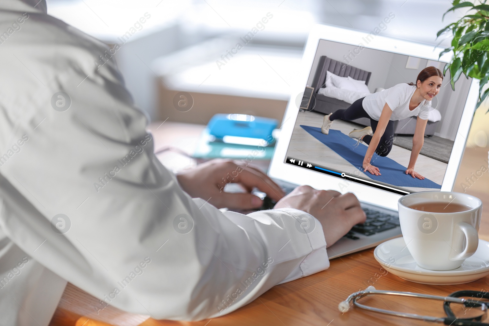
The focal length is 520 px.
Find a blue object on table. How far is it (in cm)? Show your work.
Position in the image: (242, 126)
Edges: (207, 124), (275, 127)
Apparent size = sqrt((275 - 207)^2 + (127 - 124)^2) = 68 px
Actual size: about 14.8 cm
Distance from the camera = focal length * actual size / apparent size = 520 * 14.8 / 68 = 113.2 cm
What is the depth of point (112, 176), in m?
0.461
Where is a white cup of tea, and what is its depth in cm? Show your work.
Position in the image: (439, 227)
Edges: (397, 203), (476, 247)
Apparent size = sqrt((476 - 397)^2 + (247 - 203)^2) = 90 px
Actual size: about 9.4 cm
Distance from the camera = focal length * actual size / apparent size = 520 * 9.4 / 90 = 54.3 cm
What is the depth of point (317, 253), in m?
0.571
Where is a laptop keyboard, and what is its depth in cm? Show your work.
Position in the image: (363, 229)
Edges: (255, 194), (398, 225)
Apparent size = sqrt((398 - 255)^2 + (225 - 194)^2) = 146 px
Actual size: about 19.2 cm
Distance from the camera = focal length * actual size / apparent size = 520 * 19.2 / 146 = 68.4 cm
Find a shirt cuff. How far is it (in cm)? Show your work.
Position in the image: (316, 250)
Edges: (309, 214), (310, 274)
Apparent size = sqrt((310 - 309)^2 + (274 - 214)^2) = 60 px
Actual size: about 6.7 cm
Distance from the camera = focal length * actual size / apparent size = 520 * 6.7 / 60 = 58.1 cm
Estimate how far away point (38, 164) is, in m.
0.453
